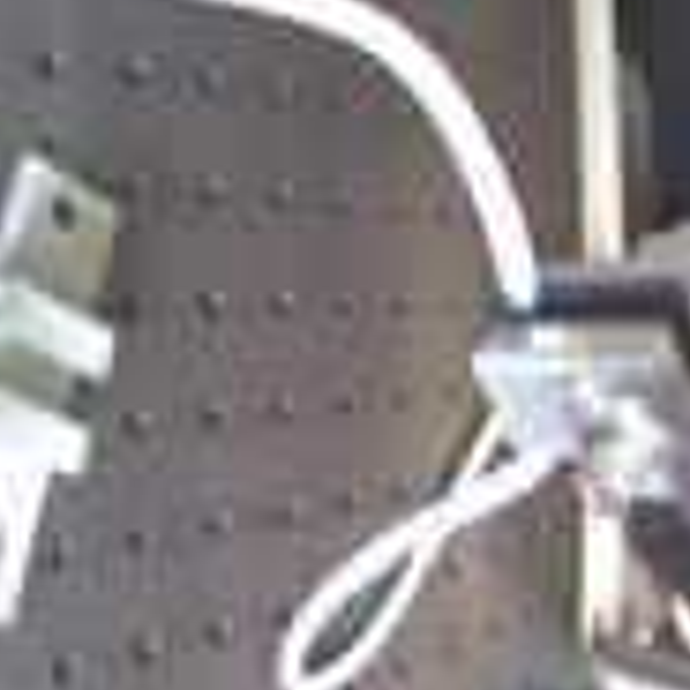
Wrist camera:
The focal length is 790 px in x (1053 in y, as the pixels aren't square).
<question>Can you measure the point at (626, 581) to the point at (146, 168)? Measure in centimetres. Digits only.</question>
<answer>28.0</answer>
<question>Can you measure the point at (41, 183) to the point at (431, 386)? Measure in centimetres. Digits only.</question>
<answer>14.9</answer>
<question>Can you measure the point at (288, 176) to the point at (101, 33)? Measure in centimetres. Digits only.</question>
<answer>6.9</answer>
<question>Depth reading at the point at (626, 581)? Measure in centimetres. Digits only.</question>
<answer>37.0</answer>
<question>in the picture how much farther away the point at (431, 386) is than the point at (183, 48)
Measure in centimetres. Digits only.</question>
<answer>6.2</answer>
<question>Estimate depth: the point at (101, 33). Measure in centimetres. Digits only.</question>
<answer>20.7</answer>
